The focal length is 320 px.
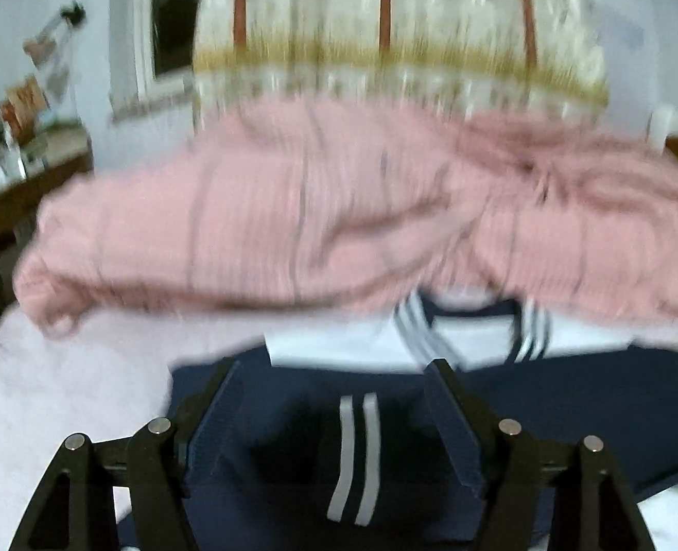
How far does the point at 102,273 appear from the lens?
0.920 ft

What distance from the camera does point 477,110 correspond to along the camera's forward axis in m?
0.744

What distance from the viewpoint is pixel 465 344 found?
0.318m

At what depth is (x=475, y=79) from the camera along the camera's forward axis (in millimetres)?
694

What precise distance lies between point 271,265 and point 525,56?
101.0 cm

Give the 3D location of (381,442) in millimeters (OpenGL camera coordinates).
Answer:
(34, -132, -225)

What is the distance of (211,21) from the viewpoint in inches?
24.88

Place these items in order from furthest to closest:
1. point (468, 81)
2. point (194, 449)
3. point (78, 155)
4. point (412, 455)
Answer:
point (78, 155) > point (468, 81) > point (412, 455) > point (194, 449)

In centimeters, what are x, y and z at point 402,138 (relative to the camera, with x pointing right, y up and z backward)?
(10.1, 21.7, -46.0)

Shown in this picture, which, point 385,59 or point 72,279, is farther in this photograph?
point 385,59

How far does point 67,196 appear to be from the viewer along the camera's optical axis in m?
0.329

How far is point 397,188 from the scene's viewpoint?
0.389 metres

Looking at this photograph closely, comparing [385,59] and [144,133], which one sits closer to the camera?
[385,59]

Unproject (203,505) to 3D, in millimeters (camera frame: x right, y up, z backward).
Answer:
(-98, -169, -171)

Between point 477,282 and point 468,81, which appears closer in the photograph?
point 477,282

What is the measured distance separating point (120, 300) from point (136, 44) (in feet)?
3.959

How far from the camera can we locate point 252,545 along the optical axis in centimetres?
15.0

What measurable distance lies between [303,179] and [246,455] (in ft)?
0.935

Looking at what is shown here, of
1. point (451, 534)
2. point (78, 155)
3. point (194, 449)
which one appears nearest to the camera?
point (194, 449)

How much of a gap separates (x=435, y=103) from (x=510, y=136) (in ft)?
1.161

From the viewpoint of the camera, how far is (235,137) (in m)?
0.477

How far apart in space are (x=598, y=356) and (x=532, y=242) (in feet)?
0.594

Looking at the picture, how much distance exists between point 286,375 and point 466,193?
1.150 ft
